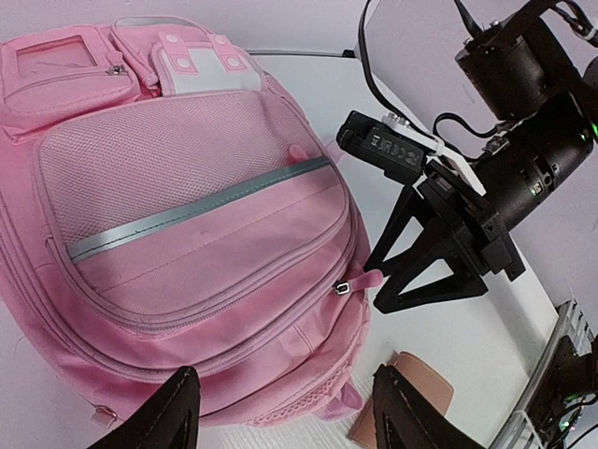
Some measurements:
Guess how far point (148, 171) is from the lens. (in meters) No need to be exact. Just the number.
0.18
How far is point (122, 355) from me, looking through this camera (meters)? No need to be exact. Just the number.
0.14
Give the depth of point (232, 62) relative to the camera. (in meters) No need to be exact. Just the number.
0.27
